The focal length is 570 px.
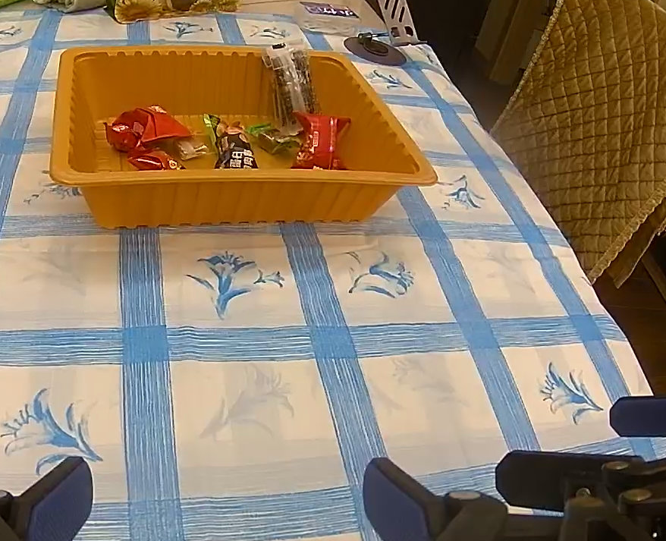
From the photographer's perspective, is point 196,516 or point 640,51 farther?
point 640,51

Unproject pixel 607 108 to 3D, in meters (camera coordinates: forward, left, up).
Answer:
(0.910, -0.504, 0.296)

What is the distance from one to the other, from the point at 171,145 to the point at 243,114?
9.8 centimetres

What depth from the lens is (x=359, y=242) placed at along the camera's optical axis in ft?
1.47

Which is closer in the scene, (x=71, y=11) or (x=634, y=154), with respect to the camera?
(x=71, y=11)

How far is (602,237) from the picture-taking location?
0.93 metres

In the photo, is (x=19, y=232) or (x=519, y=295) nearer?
(x=19, y=232)

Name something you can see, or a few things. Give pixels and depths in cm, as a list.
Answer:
- snacks [228,141]: 45.8 cm
- long dark packet [290,76]: 50.8 cm
- tray [243,205]: 40.3 cm

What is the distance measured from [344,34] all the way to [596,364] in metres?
0.57

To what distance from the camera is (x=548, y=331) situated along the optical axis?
0.44 metres

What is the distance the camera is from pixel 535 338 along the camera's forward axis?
1.407 feet

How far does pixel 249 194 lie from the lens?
392 millimetres

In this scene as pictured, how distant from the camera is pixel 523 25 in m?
2.76

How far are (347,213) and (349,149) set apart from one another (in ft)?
0.31

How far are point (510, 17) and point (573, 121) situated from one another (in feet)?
6.83

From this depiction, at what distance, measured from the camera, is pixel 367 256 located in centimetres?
43.9

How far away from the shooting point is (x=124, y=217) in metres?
0.38

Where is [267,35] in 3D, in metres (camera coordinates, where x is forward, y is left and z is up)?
(0.712, 0.077, 0.317)
